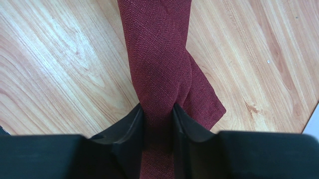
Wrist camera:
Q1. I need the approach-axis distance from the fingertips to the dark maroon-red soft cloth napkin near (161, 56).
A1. Estimated 1 cm.

